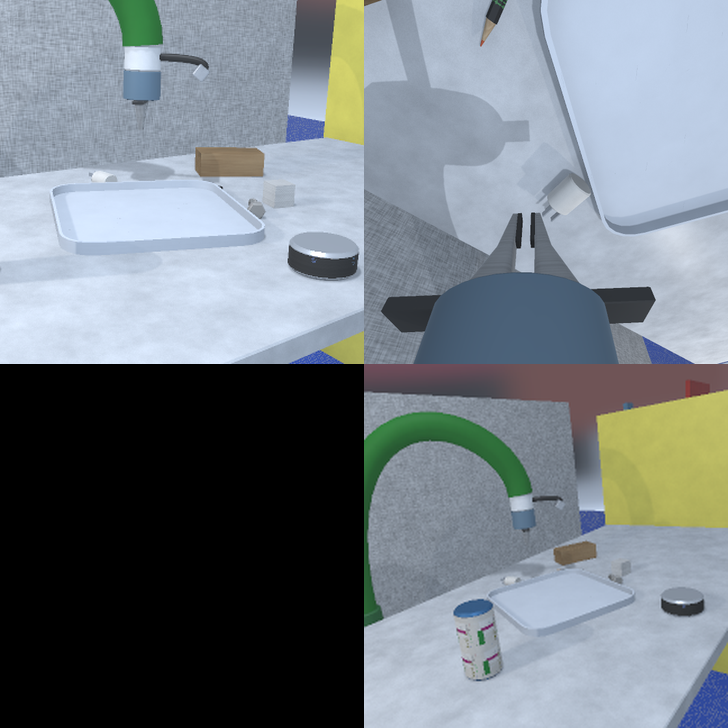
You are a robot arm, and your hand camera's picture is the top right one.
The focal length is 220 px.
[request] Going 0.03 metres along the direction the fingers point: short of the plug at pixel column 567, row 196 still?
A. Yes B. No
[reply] A
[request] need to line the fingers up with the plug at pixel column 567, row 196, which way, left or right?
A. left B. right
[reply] B
